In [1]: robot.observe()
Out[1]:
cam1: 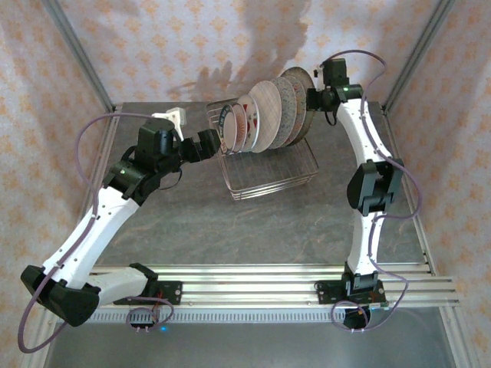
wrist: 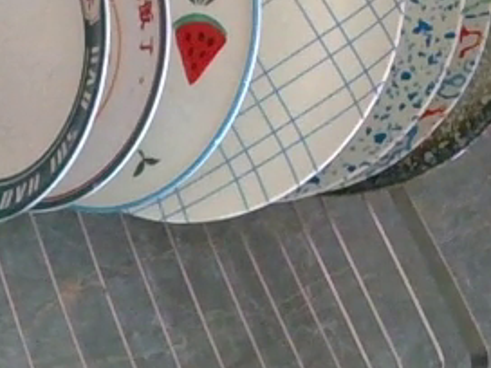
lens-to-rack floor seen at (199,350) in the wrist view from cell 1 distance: 47.6 cm.
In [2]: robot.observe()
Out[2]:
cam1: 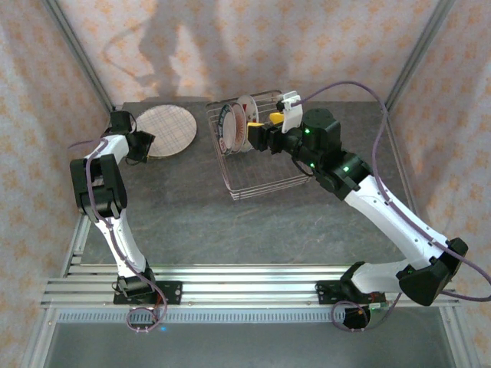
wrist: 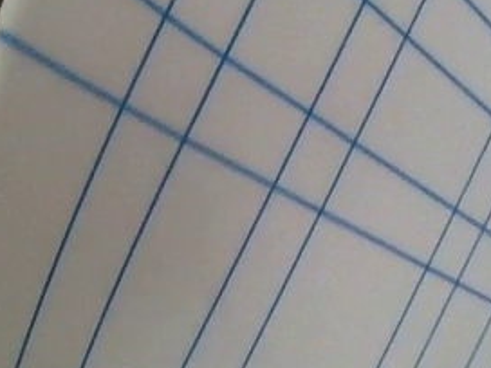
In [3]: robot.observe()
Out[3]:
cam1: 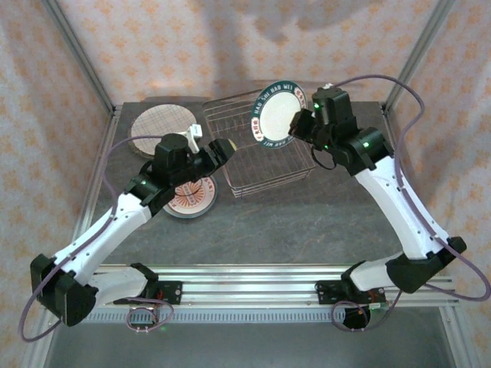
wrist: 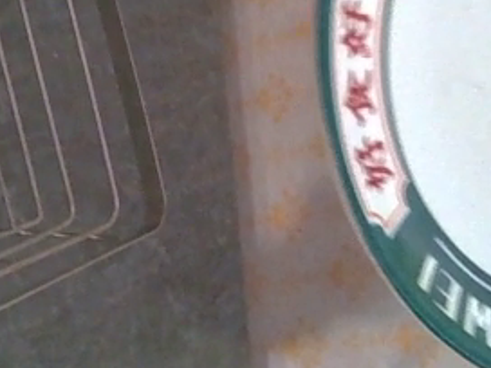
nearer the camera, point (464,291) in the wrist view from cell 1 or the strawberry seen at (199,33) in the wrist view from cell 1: The strawberry seen at (199,33) in the wrist view from cell 1.
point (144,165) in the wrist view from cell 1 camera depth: 38.5 cm.
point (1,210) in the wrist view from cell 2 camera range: 8.2 cm.
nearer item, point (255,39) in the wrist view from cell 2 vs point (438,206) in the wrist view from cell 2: Point (255,39) in the wrist view from cell 2.
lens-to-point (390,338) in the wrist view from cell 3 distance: 76.0 cm.
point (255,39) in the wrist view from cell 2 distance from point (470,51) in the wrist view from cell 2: 5.3 cm.
